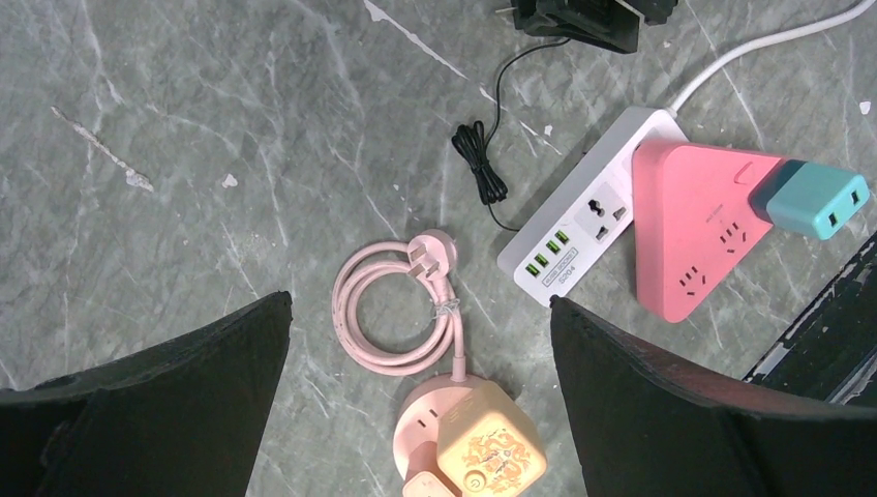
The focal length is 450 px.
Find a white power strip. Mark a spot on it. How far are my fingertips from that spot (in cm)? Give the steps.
Where the fingertips would meet: pixel (419, 303), depth ≈ 14.9 cm
White power strip: pixel (582, 217), depth ≈ 31.8 cm
Forward = object depth − fingertip depth = 31.8 − 14.9 = 16.9 cm
Right of the fingertips ≈ 11.0 cm
Down from the fingertips ≈ -4.1 cm
Straight-line distance = √(forward² + right² + down²) = √(16.9² + 11.0² + (-4.1)²) = 20.6 cm
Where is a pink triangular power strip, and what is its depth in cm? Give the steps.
Position in the image: (698, 225)
Opposite edges: (686, 317), (711, 147)
Apparent size = √((711 − 686)² + (317 − 147)²) = 172 px
True size ≈ 12.5 cm
Distance from the camera = focal length × true size / apparent size = 450 × 12.5 / 172 = 32.7 cm
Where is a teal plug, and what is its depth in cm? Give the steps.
Position in the image: (820, 197)
Opposite edges: (807, 235), (827, 166)
Apparent size = √((827 − 807)² + (235 − 166)²) = 72 px
True size ≈ 4.5 cm
Distance from the camera = focal length × true size / apparent size = 450 × 4.5 / 72 = 28.1 cm
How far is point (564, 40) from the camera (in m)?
0.345
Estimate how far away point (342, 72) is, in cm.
35.2
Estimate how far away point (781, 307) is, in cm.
36.0
